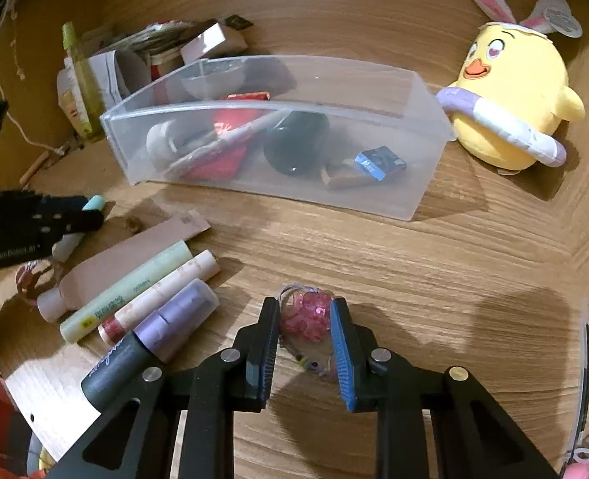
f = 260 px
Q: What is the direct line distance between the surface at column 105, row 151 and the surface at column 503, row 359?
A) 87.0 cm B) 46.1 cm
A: B
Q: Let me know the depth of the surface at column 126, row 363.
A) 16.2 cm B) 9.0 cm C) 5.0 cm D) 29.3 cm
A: B
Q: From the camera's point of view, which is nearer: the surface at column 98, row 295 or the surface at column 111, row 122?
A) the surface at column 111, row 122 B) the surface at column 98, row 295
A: B
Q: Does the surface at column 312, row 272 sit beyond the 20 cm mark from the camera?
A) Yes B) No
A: B
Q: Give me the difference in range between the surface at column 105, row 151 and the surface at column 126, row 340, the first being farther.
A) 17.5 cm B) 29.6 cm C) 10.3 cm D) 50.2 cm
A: A
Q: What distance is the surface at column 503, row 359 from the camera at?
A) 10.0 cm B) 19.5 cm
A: A
